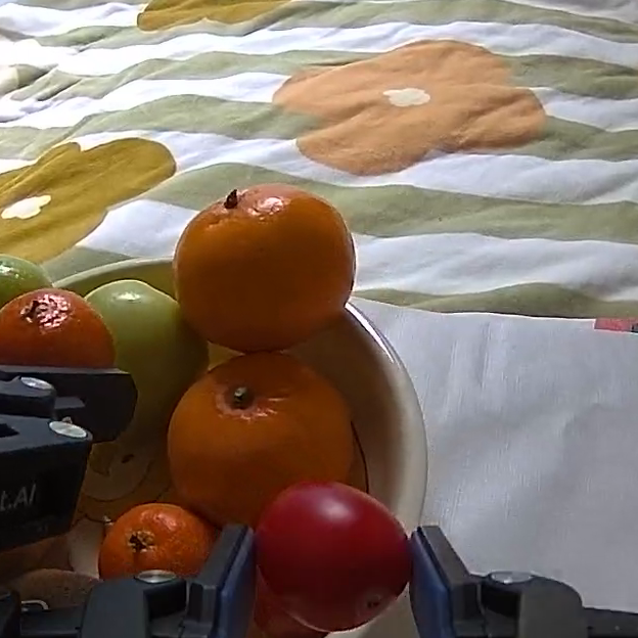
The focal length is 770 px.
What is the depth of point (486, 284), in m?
0.560
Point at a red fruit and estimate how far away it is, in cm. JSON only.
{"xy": [332, 552], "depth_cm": 13.0}
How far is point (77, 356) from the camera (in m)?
0.182
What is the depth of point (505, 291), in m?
0.547
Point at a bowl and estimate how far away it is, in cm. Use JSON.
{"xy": [402, 400], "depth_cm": 23.3}
